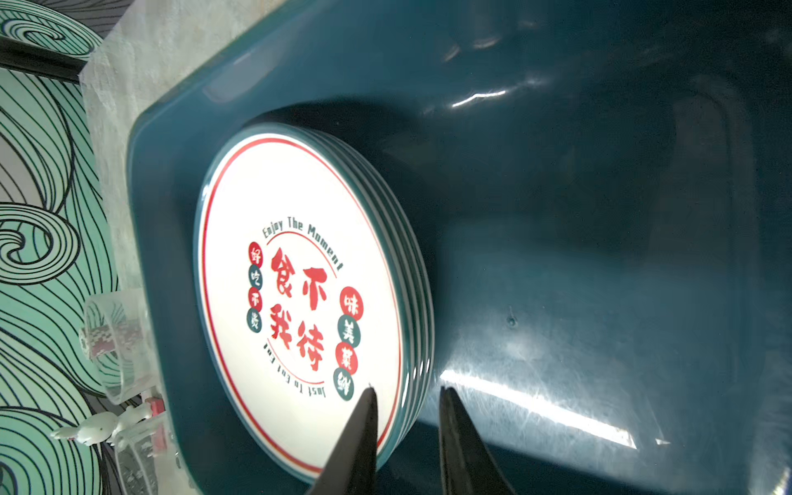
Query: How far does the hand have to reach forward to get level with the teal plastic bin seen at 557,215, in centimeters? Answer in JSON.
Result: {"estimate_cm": 5.2}
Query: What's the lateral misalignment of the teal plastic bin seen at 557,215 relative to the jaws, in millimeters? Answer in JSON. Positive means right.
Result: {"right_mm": 67}
